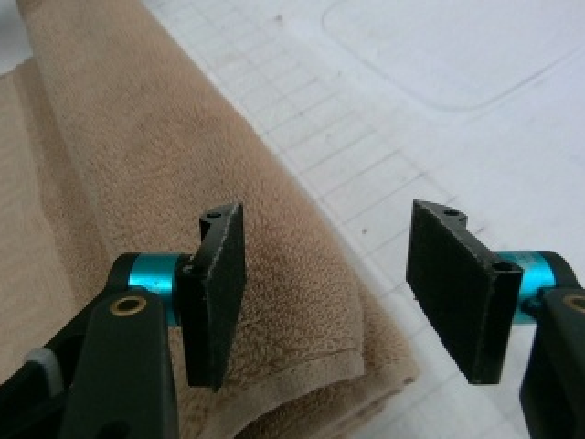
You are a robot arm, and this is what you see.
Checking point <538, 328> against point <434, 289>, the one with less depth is point <538, 328>.
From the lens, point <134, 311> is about 2.6 in away.
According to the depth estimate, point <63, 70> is 8.9 in from the camera.
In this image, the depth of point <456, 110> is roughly 8.5 in.
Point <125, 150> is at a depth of 6.9 in.
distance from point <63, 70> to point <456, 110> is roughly 8.8 in
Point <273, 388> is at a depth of 3.6 in.
